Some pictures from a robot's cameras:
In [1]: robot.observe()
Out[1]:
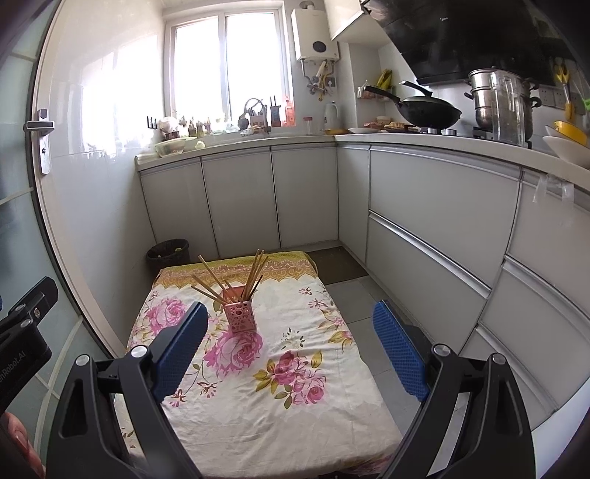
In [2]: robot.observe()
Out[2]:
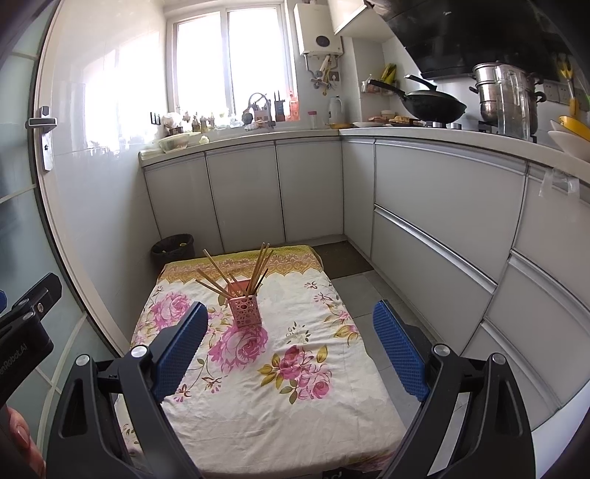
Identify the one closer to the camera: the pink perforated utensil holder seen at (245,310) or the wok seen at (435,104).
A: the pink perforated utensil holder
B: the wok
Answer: A: the pink perforated utensil holder
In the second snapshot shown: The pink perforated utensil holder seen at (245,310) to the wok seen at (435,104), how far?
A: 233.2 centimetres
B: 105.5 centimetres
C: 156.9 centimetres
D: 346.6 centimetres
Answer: B: 105.5 centimetres
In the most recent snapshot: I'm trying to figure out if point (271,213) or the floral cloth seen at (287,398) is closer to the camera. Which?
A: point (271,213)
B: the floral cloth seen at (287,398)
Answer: B: the floral cloth seen at (287,398)
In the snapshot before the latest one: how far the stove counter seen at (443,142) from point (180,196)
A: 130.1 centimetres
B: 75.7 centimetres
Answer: A: 130.1 centimetres
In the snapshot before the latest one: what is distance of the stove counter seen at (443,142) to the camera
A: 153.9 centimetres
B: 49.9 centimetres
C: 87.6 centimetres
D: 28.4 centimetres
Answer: B: 49.9 centimetres
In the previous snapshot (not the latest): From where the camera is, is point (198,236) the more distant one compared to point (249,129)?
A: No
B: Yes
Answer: A: No
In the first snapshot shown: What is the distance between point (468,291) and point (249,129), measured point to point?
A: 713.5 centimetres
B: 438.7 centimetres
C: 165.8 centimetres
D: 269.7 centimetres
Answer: C: 165.8 centimetres
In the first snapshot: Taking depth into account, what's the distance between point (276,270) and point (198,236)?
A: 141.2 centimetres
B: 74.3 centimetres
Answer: B: 74.3 centimetres
